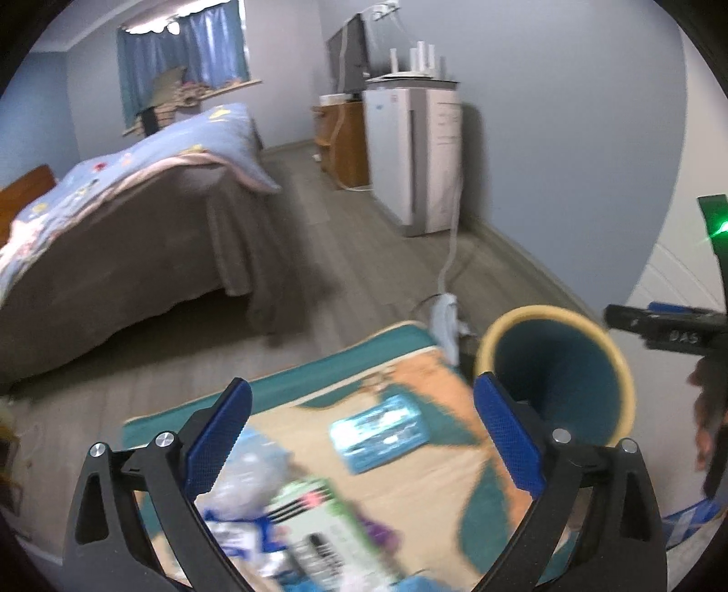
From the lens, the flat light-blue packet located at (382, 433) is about 29 cm away.
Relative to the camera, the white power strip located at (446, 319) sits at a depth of 63 cm.
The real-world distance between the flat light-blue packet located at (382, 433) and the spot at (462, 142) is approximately 104 cm.
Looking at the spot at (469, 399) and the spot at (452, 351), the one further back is the spot at (452, 351).
